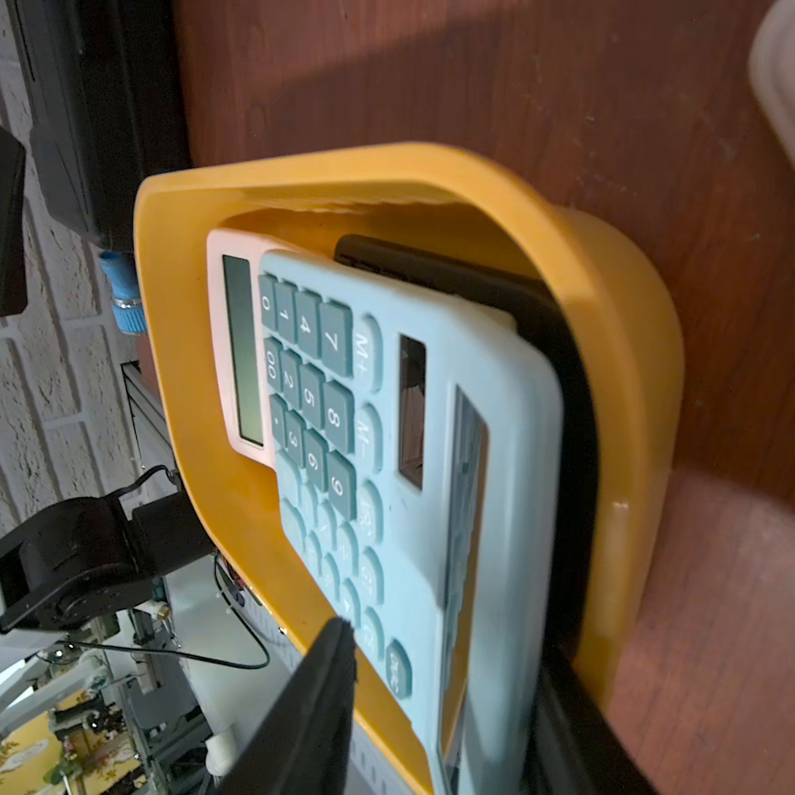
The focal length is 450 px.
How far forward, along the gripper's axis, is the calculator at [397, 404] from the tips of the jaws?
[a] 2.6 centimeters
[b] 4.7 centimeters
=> [a]
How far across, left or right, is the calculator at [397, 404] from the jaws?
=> 0.9 centimeters to the left
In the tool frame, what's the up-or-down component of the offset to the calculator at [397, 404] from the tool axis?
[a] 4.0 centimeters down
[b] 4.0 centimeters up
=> [b]
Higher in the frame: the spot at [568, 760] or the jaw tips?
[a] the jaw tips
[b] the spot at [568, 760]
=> [a]
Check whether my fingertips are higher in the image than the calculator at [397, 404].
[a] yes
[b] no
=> [b]
